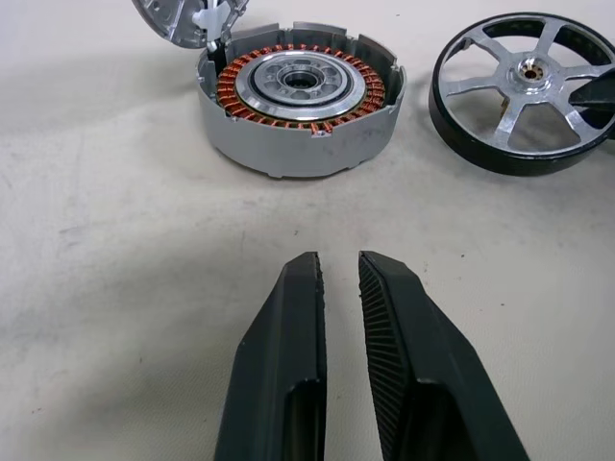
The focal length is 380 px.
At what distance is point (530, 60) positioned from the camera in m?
0.172

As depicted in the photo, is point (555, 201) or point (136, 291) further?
point (555, 201)

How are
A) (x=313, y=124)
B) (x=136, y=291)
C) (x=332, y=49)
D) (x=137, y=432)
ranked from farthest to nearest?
(x=332, y=49) → (x=313, y=124) → (x=136, y=291) → (x=137, y=432)

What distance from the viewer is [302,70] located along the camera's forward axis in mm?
173

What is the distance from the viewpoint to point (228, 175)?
157 mm

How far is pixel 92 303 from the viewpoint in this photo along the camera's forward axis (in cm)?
11.9

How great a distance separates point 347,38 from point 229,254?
12.4cm

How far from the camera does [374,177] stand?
0.524 feet

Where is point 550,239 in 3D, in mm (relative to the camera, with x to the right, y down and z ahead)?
(93, 3, 143)

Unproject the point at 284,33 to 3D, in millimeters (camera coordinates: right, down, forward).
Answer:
(-11, -99, 187)

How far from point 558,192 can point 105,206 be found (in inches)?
7.25

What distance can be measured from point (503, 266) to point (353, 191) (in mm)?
62

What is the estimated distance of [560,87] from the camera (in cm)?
16.7

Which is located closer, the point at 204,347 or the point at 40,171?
the point at 204,347

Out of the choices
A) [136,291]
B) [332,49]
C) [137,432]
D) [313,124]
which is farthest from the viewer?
[332,49]

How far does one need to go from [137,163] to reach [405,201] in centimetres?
11.1

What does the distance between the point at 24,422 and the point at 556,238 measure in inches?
7.14

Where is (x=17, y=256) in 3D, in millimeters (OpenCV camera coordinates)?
(-98, 8, 128)

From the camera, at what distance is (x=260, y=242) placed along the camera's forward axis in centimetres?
13.6

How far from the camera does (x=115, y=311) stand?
117 millimetres

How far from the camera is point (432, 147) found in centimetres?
17.4

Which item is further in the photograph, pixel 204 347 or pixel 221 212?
pixel 221 212

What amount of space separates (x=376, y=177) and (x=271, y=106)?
0.052m
